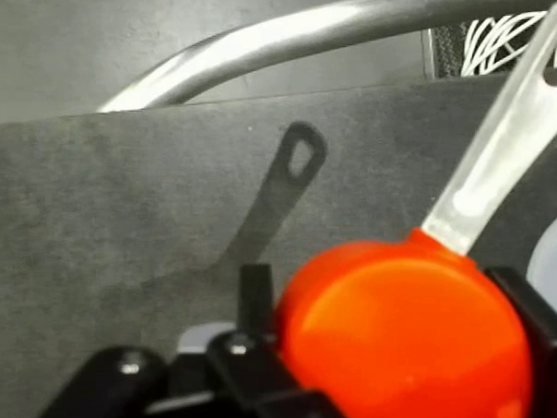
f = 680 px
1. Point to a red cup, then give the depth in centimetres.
column 405, row 362, 13.3 cm
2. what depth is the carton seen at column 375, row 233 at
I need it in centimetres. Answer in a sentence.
The camera can't see the carton from here.
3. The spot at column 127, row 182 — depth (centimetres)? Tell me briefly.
Looks like 24.6 cm.
